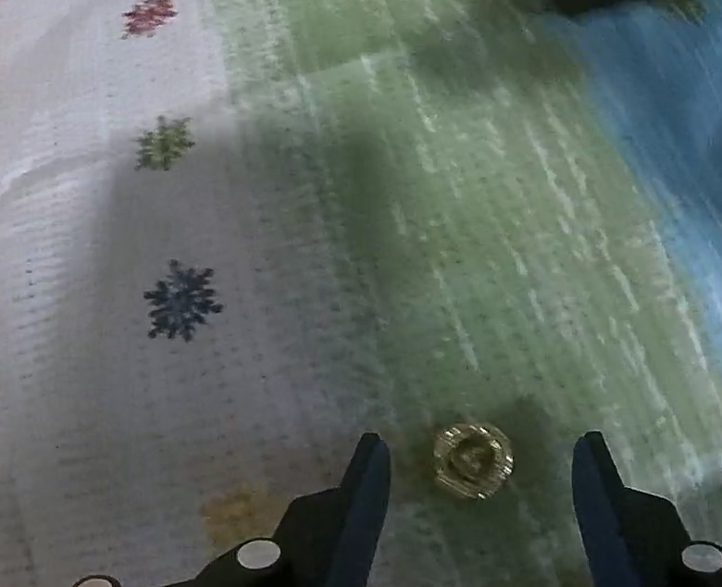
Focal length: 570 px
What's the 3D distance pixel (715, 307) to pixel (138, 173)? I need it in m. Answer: 0.175 meters
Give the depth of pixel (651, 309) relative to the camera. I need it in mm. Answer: 137 millimeters
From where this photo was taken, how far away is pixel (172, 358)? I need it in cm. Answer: 14.6 centimeters
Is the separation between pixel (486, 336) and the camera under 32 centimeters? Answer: yes
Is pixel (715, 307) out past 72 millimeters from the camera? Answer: yes
